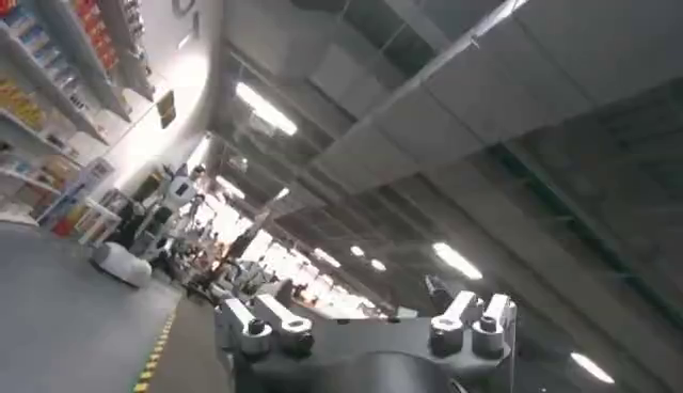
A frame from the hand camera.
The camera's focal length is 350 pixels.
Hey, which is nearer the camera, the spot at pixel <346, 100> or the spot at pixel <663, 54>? spot at pixel <663, 54>
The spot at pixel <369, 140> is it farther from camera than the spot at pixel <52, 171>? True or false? True
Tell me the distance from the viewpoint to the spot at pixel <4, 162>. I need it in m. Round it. 2.9
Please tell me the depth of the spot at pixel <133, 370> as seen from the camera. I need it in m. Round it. 2.4
